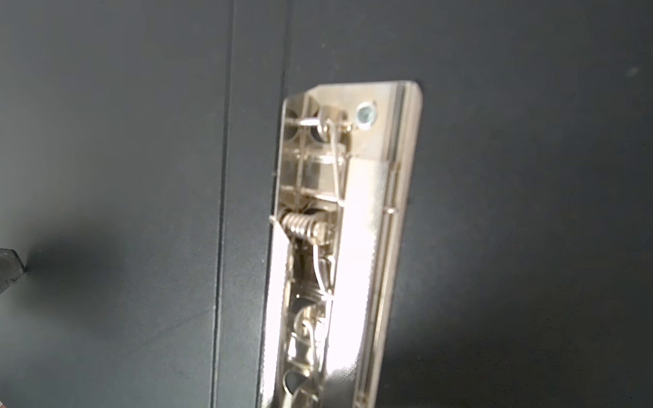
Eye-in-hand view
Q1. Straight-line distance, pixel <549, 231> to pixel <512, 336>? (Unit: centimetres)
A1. 2.1 centimetres

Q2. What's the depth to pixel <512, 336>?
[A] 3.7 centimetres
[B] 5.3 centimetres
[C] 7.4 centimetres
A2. C

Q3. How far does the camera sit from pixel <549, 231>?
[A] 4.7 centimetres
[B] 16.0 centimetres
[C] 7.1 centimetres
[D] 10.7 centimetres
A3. C

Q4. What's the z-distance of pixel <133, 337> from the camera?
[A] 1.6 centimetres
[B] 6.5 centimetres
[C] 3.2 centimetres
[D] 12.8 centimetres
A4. D

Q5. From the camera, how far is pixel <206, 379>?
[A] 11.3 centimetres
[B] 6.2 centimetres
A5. A

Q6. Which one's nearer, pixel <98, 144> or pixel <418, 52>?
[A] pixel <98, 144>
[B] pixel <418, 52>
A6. B

